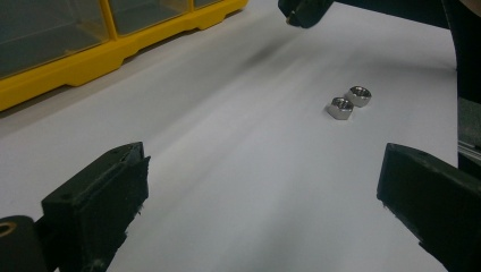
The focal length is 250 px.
How broad is the steel hex nut at (x=342, y=107)? A rough figure will do. 2cm
